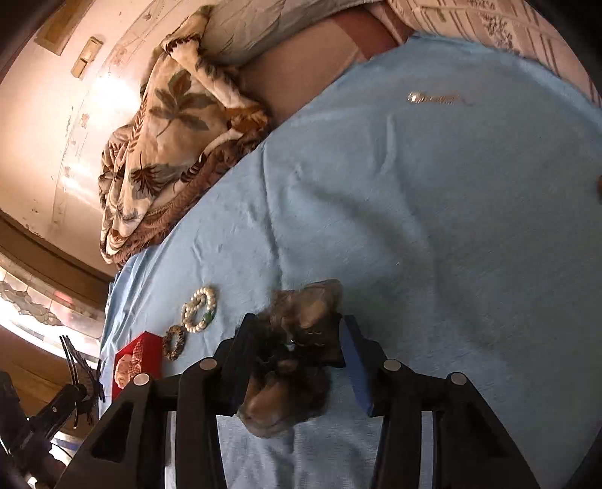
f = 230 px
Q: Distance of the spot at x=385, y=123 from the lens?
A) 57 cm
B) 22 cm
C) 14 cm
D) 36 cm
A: B
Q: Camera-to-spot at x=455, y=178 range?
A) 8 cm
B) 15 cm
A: B
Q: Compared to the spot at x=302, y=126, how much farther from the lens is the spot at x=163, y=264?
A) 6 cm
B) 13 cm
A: B
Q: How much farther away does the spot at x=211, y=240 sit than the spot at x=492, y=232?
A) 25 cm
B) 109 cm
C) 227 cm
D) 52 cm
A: A
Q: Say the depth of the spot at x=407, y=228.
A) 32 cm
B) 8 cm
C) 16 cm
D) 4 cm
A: C
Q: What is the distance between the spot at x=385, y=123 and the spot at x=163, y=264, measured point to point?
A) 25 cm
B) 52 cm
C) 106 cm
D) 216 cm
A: B
